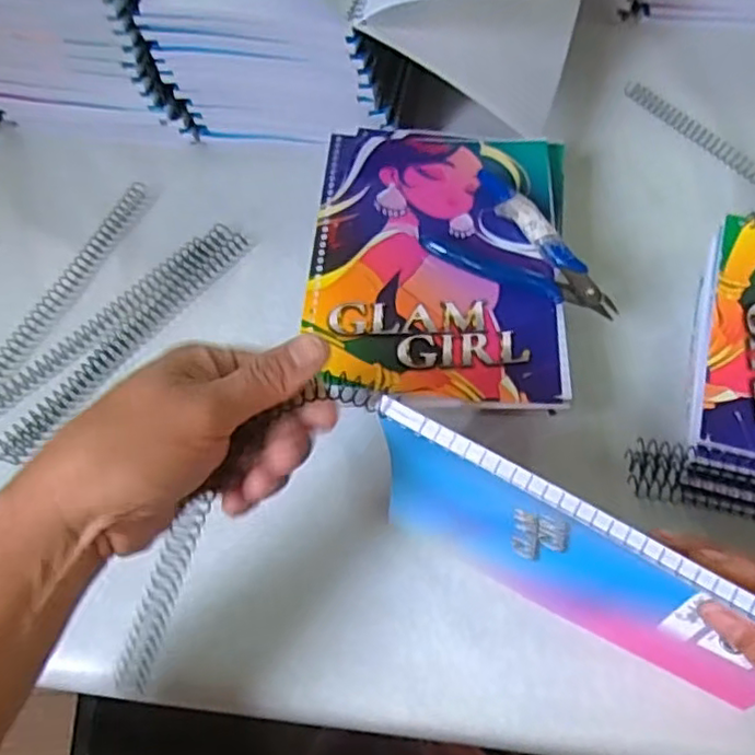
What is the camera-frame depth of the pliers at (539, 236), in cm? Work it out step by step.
Edge pixels: (473, 220), (611, 319)
Real size across the line of sight ≈ 10.2 cm
Apparent size = √((611 - 473)² + (319 - 220)²) = 170 px
Focal length ≈ 690 px
Distance from the camera = focal length × real size / apparent size = 690 × 10.2 / 170 = 41.4 cm
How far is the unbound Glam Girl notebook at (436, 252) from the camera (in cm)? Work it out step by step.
Edge pixels: (432, 134), (432, 402)
Real size across the line of sight ≈ 16.3 cm
Apparent size = 402 - 134 = 268 px
Distance from the camera = focal length × real size / apparent size = 690 × 16.3 / 268 = 42.0 cm
